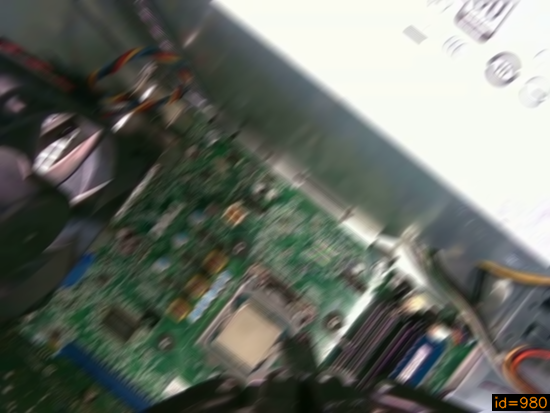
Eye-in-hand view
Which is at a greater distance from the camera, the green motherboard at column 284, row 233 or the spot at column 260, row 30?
That's the green motherboard at column 284, row 233.
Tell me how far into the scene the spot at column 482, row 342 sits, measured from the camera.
I'd estimate 20.5 cm.
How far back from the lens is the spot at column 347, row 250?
About 21.3 cm.
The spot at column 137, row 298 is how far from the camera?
Close to 21.2 cm.
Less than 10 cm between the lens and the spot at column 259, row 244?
No.
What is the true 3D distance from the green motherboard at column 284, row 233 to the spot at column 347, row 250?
Close to 4.1 cm.
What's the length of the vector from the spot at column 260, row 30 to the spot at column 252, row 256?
~15.7 cm
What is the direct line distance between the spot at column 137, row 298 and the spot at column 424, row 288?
Around 18.4 cm, point to point.
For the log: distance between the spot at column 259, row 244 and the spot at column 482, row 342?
roughly 14.9 cm
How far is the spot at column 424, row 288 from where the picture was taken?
22.0 cm or so.
